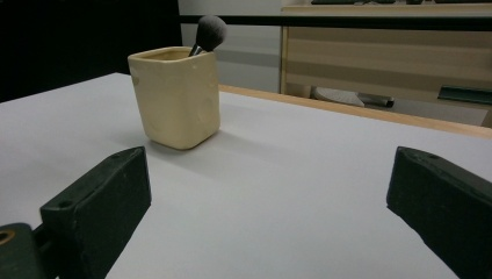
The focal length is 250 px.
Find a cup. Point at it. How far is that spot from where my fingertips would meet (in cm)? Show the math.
Where the fingertips would meet: at (265, 154), depth: about 11.2 cm
Cup: at (176, 95), depth: about 27.0 cm
Ahead = object depth - fingertip depth = 27.0 - 11.2 = 15.8 cm
Right of the fingertips: about -8.2 cm
Down from the fingertips: about -5.3 cm
Distance = sqrt(ahead^2 + right^2 + down^2) = sqrt(15.8^2 + (-8.2)^2 + (-5.3)^2) = 18.6 cm
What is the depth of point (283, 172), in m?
0.267
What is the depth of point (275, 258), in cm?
17.8
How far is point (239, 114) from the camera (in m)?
0.404
